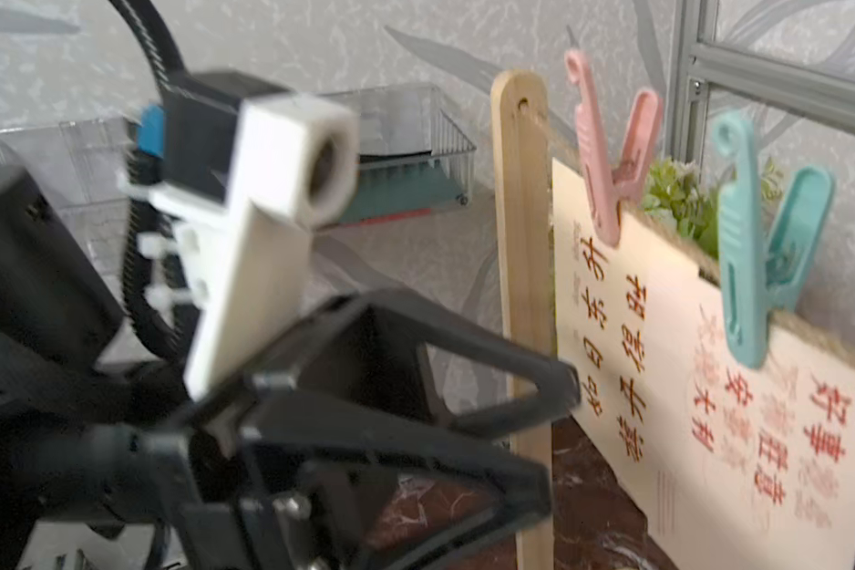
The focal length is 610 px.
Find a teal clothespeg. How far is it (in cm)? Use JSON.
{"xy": [763, 268], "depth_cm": 17.6}
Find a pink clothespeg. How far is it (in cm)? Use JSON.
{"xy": [611, 184], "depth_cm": 23.7}
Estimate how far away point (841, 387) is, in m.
0.167
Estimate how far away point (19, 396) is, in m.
0.188
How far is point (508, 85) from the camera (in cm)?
29.6
